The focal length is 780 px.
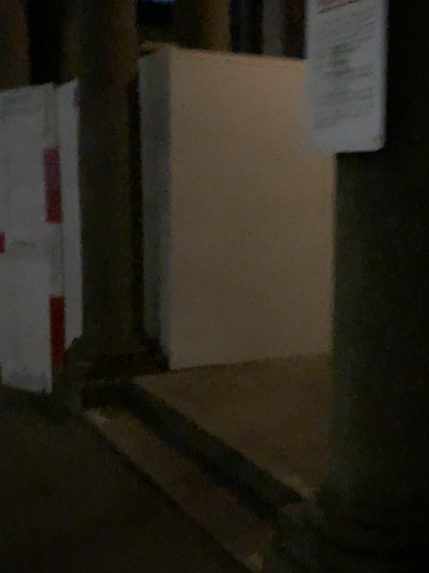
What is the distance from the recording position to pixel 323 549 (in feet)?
8.56

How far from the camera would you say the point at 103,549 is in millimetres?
3209

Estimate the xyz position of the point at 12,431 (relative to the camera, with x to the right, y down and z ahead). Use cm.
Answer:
(-118, 85, 469)

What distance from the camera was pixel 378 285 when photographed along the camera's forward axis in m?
2.42

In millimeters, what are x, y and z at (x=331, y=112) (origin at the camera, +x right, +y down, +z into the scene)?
(369, -550, 2436)

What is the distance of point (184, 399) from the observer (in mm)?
4751

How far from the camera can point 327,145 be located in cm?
246

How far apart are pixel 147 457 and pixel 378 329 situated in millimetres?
2078

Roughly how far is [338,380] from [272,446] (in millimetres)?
1330

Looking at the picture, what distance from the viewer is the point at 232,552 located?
10.2ft

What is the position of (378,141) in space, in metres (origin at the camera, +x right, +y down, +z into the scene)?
(0.50, -0.44, 2.34)

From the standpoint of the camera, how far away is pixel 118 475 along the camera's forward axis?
155 inches

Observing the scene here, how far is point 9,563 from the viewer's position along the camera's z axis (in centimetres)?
313

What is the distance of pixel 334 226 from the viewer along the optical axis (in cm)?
253
